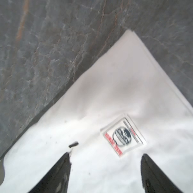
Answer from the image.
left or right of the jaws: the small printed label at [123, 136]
Right.
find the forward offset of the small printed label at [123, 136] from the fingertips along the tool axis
3.5 cm.
